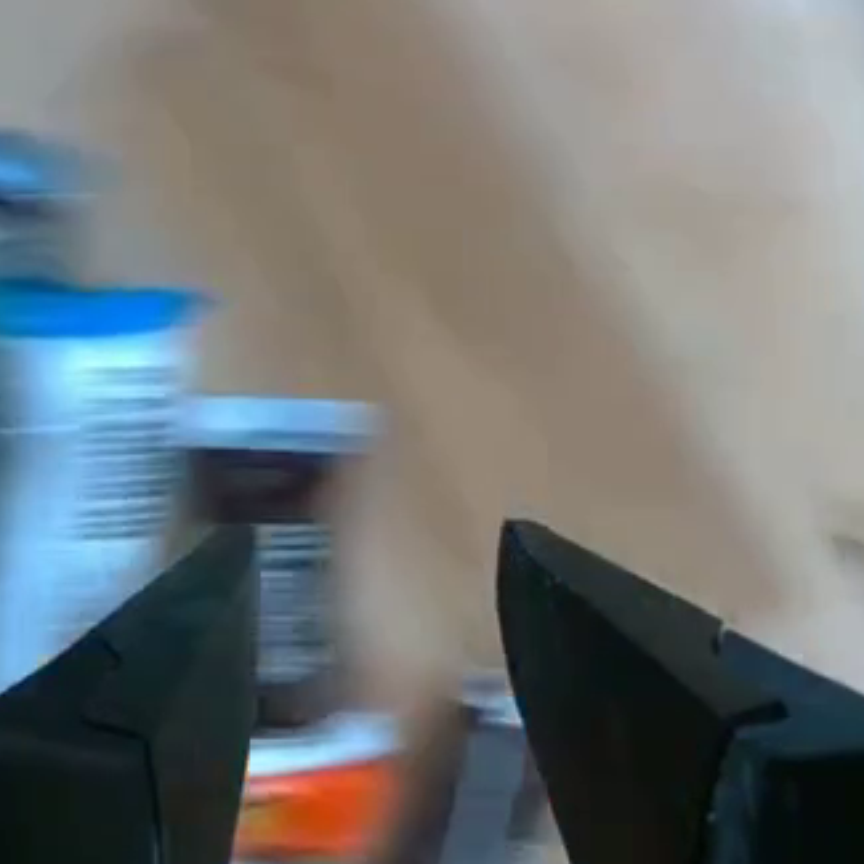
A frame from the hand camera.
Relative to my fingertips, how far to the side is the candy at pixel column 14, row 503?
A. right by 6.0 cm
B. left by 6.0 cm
B
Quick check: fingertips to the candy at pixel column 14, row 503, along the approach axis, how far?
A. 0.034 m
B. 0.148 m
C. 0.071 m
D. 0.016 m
A
